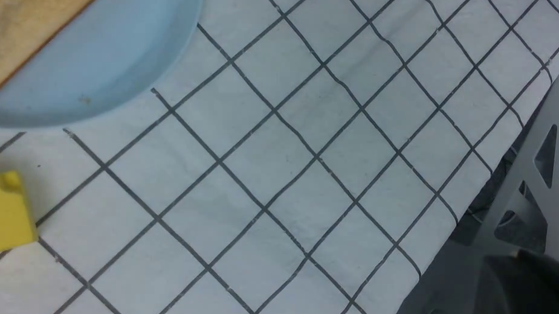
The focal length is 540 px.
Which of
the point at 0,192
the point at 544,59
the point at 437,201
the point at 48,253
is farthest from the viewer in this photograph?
the point at 544,59

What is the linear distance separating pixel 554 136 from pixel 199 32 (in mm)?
341

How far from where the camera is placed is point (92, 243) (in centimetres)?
29.5

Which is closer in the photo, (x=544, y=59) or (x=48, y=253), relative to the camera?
(x=48, y=253)

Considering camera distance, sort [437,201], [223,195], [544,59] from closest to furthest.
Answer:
[223,195], [437,201], [544,59]

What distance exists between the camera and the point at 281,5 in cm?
35.2

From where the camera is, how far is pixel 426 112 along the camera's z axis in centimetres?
38.1

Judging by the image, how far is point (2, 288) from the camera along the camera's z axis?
27.8 centimetres

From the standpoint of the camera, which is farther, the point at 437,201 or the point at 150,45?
the point at 437,201

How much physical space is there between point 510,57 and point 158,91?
0.879 feet

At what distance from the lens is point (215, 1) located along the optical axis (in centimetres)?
33.8

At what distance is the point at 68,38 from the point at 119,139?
0.061 meters

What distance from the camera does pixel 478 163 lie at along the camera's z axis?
390mm

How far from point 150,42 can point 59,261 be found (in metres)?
0.130

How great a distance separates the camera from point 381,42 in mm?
375

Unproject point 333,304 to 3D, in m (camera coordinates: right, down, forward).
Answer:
(0.034, 0.091, 0.336)

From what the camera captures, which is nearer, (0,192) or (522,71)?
(0,192)

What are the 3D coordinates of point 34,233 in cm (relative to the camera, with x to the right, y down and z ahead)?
(-11.4, 3.6, 26.0)

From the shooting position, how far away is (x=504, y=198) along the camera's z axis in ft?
1.863

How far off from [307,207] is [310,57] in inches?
3.86

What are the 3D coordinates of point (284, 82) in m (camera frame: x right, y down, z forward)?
(0.004, -0.047, 0.346)

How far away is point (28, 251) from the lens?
28.4 cm

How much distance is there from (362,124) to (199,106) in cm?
10.9
